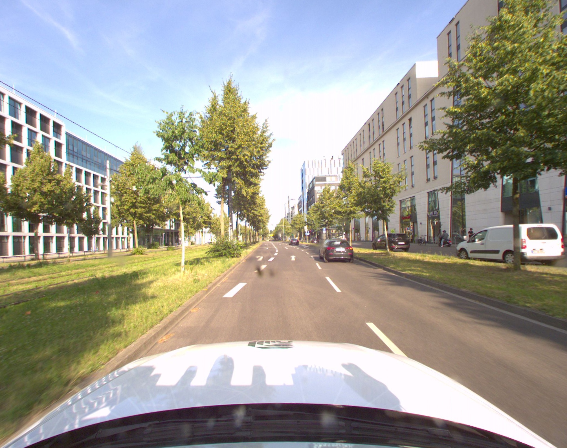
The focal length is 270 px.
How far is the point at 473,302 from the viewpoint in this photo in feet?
21.6

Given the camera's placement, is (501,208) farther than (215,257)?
Yes

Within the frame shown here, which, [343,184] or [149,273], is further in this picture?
[343,184]

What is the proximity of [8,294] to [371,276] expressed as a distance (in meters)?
12.0

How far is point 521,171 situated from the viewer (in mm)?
8448

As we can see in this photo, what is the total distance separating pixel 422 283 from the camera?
9346 millimetres

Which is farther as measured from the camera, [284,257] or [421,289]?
[284,257]

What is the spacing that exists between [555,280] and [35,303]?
13738 mm

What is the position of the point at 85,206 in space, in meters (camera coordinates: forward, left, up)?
(19.32, 14.64, 1.29)

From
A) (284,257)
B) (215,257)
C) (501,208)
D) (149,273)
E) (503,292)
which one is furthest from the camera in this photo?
(501,208)

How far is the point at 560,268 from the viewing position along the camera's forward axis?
10.8 metres

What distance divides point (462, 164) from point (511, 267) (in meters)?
4.12

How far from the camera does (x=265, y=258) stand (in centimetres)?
2097

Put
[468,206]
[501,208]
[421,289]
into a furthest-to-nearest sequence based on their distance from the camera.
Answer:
[468,206] → [501,208] → [421,289]

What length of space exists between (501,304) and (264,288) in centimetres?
569

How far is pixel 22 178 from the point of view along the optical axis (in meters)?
27.3

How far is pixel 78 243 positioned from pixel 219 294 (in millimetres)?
59361

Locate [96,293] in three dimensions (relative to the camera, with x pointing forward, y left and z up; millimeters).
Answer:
(7192, 5198, -1915)

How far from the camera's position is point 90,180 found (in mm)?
56691

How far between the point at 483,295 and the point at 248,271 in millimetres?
8902

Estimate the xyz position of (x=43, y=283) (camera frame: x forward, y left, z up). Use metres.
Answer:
(9.87, 9.27, -2.24)

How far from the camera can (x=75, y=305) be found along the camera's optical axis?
5.73 m

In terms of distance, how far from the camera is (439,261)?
45.5ft
